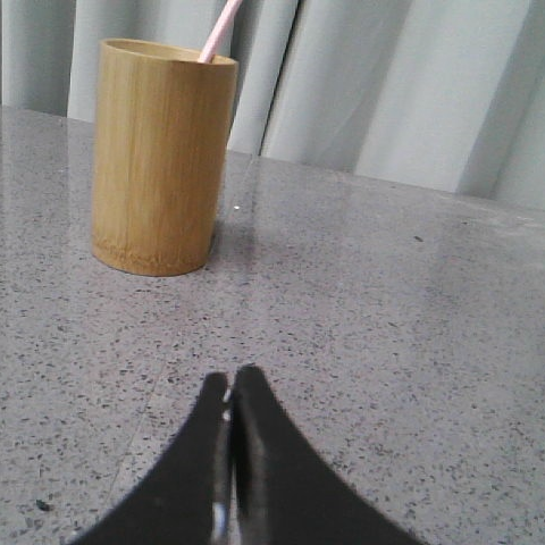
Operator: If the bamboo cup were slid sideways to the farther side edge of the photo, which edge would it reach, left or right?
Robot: right
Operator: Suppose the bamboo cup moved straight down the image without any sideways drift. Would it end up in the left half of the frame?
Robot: yes
